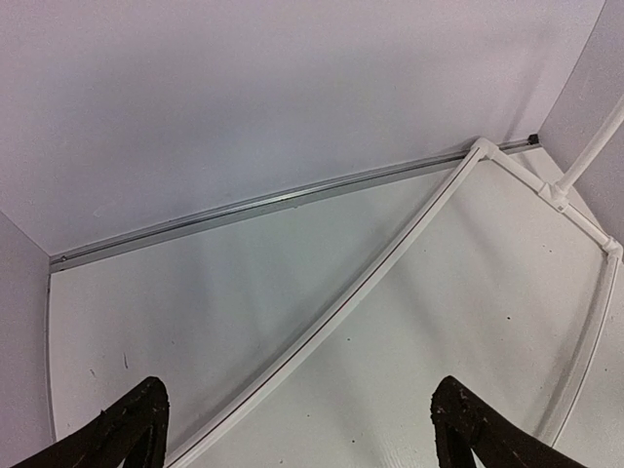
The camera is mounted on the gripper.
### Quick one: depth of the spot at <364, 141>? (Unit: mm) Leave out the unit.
554

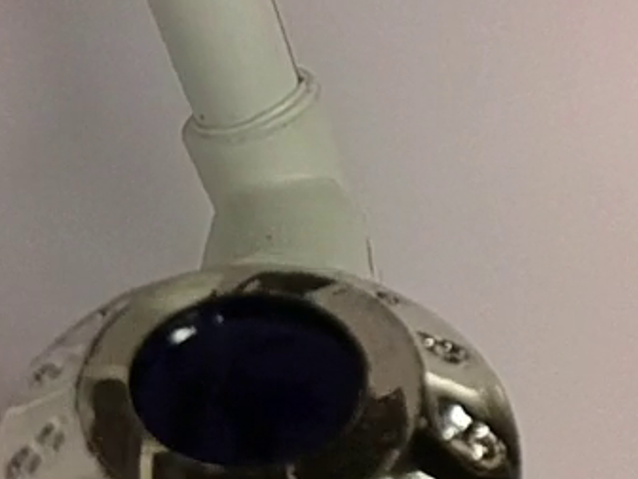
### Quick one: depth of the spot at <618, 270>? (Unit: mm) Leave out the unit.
552

